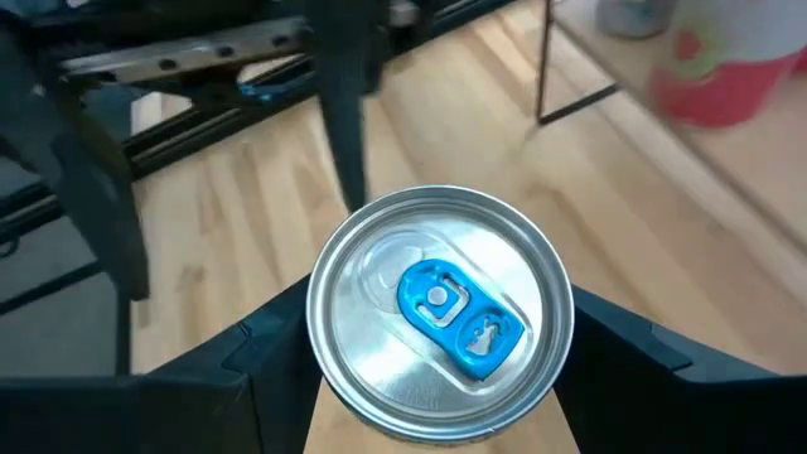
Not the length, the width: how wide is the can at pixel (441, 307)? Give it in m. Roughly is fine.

roughly 0.05m

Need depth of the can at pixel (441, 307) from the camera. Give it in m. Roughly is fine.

About 0.08m from the camera.

